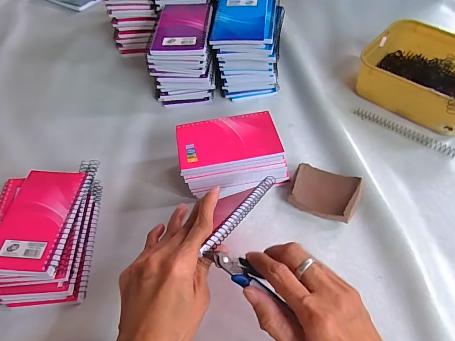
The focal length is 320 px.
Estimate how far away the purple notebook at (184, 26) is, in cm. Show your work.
Edges: (155, 30), (209, 30)
Physical span ≈ 8.6 cm
Apparent span = 209 - 155 = 54 px
Depth = focal length · physical span / apparent span = 320 · 8.6 / 54 = 51.0 cm
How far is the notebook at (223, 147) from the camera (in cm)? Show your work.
Edges: (177, 151), (278, 134)
Physical span ≈ 13.3 cm
Apparent span = √((278 - 177)² + (151 - 134)²) = 102 px
Depth = focal length · physical span / apparent span = 320 · 13.3 / 102 = 41.7 cm
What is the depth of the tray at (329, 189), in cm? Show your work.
Edges: (291, 183), (359, 201)
Physical span ≈ 9.3 cm
Apparent span = √((359 - 291)² + (201 - 183)²) = 70 px
Depth = focal length · physical span / apparent span = 320 · 9.3 / 70 = 42.5 cm
